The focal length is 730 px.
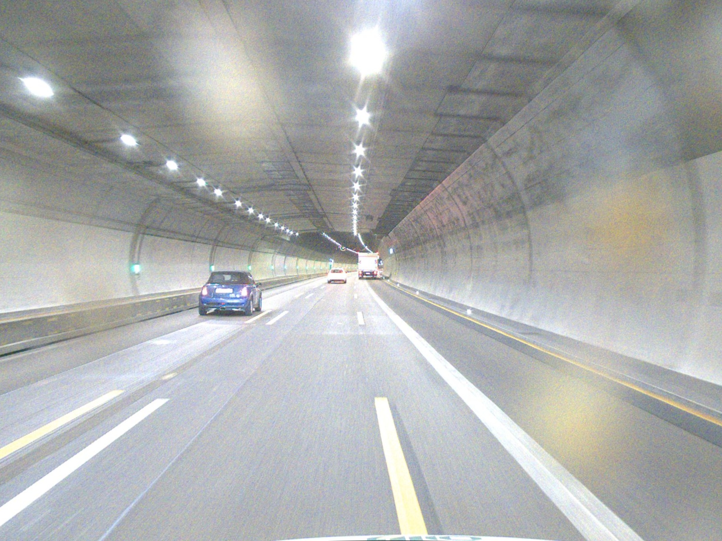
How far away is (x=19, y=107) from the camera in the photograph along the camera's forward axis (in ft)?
54.2

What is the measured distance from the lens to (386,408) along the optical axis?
26.2ft

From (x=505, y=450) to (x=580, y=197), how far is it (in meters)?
10.5

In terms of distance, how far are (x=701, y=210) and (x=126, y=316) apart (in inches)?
562

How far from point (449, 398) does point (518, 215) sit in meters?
13.5

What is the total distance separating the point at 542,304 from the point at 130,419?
43.2 feet

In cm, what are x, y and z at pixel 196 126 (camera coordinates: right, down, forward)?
(-457, -381, 2040)

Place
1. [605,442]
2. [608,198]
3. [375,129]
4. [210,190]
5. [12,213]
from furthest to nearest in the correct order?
1. [210,190]
2. [12,213]
3. [375,129]
4. [608,198]
5. [605,442]

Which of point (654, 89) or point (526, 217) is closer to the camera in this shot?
point (654, 89)

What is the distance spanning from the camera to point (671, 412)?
7.81m

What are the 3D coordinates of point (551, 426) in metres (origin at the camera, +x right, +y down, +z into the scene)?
(1.85, 1.45, 7.06)

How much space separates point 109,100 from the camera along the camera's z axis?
16856 millimetres

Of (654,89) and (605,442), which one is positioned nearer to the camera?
(605,442)

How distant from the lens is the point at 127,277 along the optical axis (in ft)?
116

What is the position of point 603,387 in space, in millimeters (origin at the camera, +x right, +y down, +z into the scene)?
(3201, 1461, 9495)

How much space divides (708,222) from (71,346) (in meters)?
11.3

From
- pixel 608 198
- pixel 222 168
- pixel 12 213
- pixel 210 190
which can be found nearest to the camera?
pixel 608 198

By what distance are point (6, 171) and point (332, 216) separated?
3585 centimetres

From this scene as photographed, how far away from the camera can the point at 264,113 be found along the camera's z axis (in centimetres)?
1903

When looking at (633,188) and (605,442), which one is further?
(633,188)

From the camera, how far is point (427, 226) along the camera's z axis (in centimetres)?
4325

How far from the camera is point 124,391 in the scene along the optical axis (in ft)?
29.5

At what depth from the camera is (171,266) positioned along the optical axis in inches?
1741
